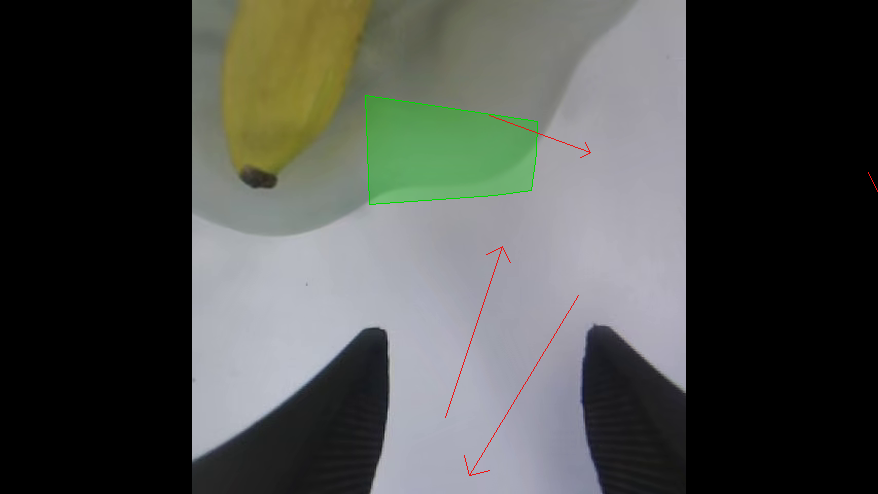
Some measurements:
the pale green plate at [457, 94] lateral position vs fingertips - 1.1 cm to the left
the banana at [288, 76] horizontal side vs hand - left
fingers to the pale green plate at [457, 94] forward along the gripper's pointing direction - 10.7 cm
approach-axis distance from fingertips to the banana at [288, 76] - 4.8 cm
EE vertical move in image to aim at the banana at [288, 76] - up
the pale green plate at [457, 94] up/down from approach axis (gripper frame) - 5.1 cm up
